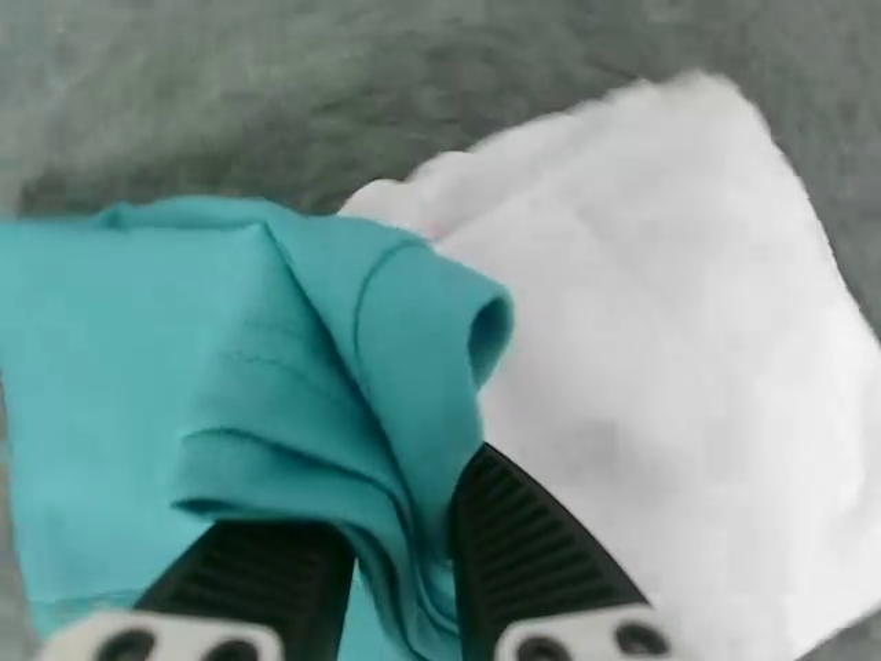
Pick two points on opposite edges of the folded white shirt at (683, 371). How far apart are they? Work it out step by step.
Real size ≈ 17.6 cm
Opposite edges: (526, 122), (844, 625)
Size in the image = √((844 − 526)² + (625 − 122)²) = 595 px
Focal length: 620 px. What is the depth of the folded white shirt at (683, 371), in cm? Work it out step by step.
Depth = focal length × real size ÷ size in the image = 620 × 17.6 ÷ 595 = 18.3 cm
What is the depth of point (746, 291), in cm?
17.5
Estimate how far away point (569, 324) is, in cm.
17.8
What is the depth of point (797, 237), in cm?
17.2
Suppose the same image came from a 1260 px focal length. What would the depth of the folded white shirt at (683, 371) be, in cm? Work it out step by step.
Depth = focal length × real size ÷ size in the image = 1260 × 17.6 ÷ 595 = 37.3 cm
